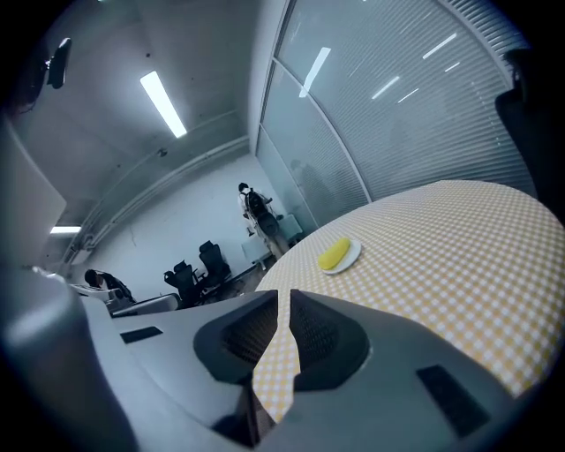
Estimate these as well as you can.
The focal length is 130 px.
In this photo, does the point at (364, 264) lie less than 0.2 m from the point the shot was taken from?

No.

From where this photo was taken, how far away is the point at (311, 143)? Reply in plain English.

It's about 1.22 m away.

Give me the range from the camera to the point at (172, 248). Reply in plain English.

The camera is 2.61 m from the point at (172, 248).

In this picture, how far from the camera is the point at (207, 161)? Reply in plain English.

2.48 m from the camera.

